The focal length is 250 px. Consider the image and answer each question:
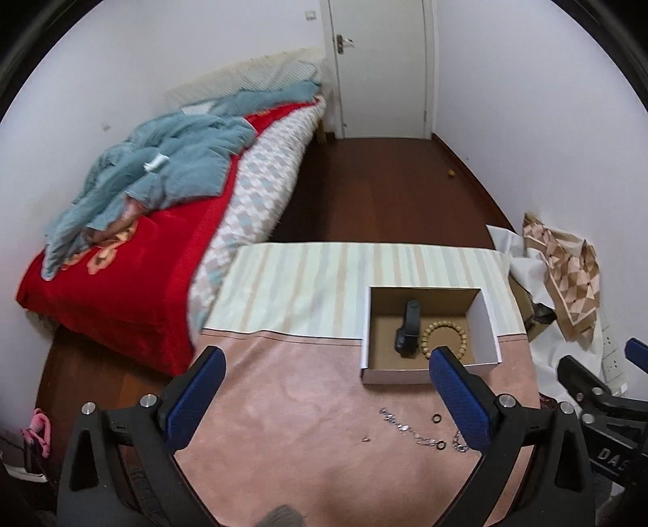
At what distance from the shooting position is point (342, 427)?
27.2 cm

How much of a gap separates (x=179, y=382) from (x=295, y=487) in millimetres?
264

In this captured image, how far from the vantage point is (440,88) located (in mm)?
1460

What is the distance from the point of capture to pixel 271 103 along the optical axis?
1.390 m

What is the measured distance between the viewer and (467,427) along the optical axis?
2.59 inches

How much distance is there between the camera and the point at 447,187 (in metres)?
1.378

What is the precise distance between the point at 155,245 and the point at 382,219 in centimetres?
102.2

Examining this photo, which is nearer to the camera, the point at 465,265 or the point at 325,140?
the point at 465,265

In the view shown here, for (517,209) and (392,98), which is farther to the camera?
(392,98)

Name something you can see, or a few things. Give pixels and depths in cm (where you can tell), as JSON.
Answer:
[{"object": "wooden bead bracelet", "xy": [446, 338]}, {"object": "black wristband", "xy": [408, 332], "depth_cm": 30.4}, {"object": "open cardboard box", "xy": [487, 321], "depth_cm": 27.8}, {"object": "thin chain", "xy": [401, 426]}]

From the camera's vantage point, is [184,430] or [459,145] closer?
[184,430]

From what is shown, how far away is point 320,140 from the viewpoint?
199.0cm

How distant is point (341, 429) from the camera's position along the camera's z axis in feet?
0.890

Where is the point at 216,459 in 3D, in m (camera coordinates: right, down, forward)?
(-0.148, 0.250, 0.243)

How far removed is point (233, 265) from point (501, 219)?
4.321 feet

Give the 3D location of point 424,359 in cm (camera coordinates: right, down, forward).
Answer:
(14.0, 11.9, 31.9)

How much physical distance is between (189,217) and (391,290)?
0.484 metres

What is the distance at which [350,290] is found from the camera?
0.411 meters
